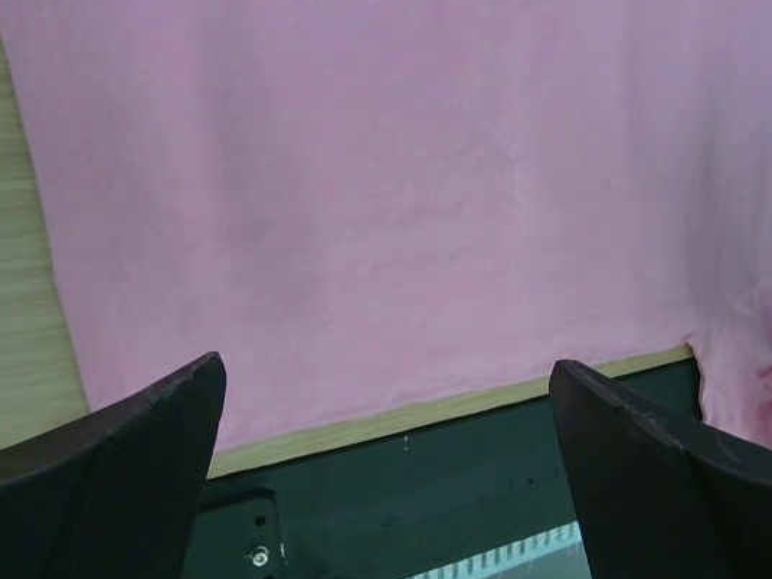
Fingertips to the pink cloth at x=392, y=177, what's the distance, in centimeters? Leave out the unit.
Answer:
18.3
